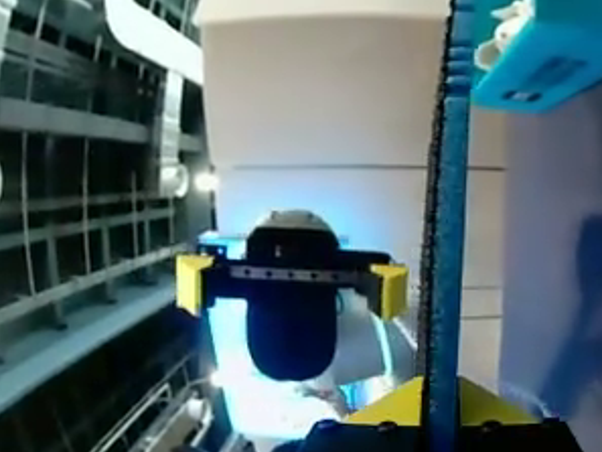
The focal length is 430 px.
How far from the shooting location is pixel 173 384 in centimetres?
741.6

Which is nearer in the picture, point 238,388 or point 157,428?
point 238,388

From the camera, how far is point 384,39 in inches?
63.09

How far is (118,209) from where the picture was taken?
6.551 metres

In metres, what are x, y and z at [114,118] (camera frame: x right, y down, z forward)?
(-2.943, -1.542, 5.948)

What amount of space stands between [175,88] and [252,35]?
17.991 feet

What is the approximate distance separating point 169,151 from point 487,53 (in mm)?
6747

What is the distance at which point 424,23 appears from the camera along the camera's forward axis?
1524mm

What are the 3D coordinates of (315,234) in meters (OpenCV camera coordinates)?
(0.010, 0.006, 0.315)

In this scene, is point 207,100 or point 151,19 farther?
point 151,19

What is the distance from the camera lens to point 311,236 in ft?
1.030

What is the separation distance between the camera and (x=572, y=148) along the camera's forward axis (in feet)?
1.632

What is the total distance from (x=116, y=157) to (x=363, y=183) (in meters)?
5.648

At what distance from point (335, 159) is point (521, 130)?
1273mm

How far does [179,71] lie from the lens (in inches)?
262.66

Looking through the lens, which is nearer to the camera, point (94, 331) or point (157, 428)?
point (94, 331)

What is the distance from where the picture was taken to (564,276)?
0.532 metres

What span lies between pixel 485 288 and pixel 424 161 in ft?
2.344

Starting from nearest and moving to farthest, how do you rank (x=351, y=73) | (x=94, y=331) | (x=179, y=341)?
1. (x=351, y=73)
2. (x=94, y=331)
3. (x=179, y=341)

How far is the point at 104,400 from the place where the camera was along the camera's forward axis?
586.8cm

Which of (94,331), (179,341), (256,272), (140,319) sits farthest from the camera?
(179,341)

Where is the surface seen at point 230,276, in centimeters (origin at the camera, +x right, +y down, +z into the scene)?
(-5.0, 3.4, 29.2)

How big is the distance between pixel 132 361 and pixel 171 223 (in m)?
2.486
